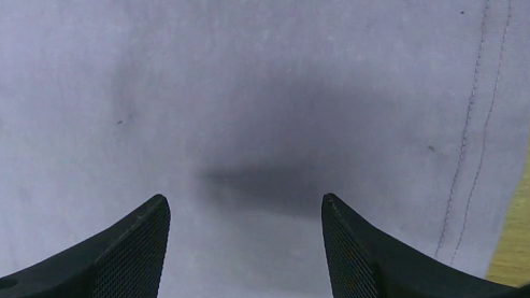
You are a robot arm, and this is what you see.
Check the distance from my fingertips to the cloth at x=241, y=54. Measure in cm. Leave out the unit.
5.3
